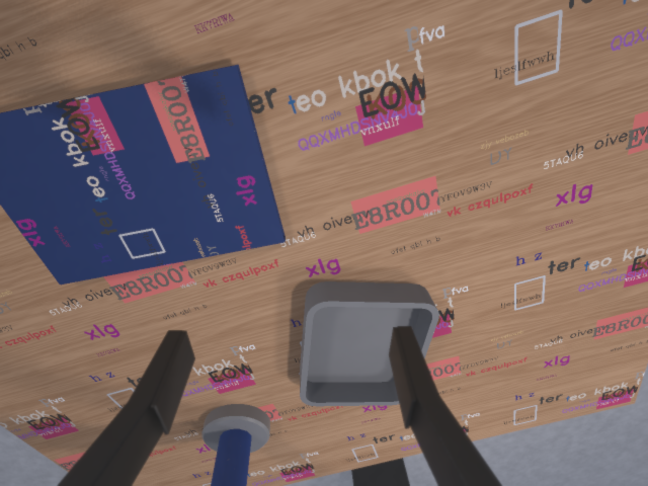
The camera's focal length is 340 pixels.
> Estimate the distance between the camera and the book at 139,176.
Maybe 10.7 in.
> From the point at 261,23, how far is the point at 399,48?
It comes to 4.0 in.
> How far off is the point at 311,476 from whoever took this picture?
It's roughly 22.1 in from the lens.
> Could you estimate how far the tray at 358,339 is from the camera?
Looks like 15.7 in.
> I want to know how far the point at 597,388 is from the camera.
About 19.4 in.
